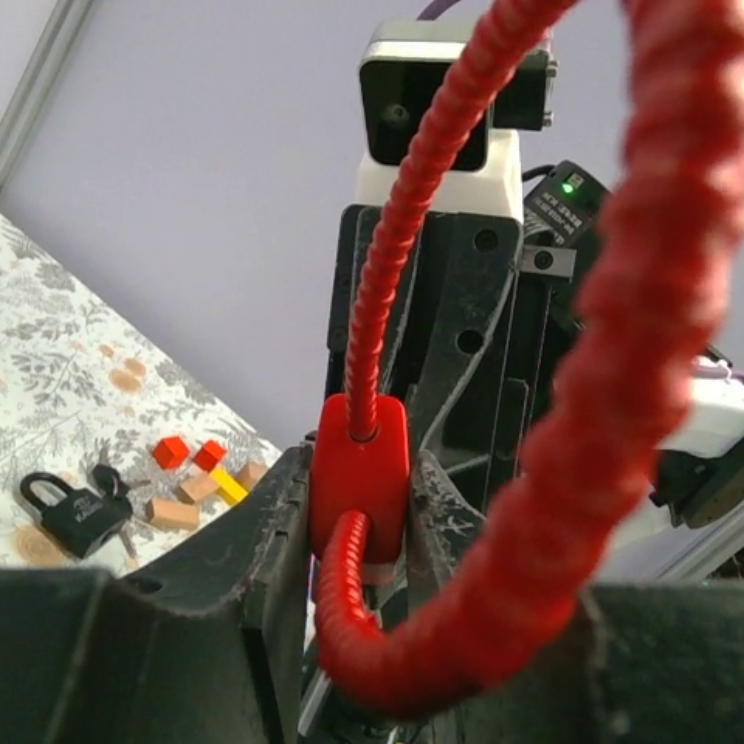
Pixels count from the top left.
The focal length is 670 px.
What's your best estimate of how long the black padlock is? (Unit: cm) Tell me briefly.
In real life, the black padlock is about 9.0 centimeters long.

Does the black padlock surpass 3 centimeters in width? (Y/N)
Y

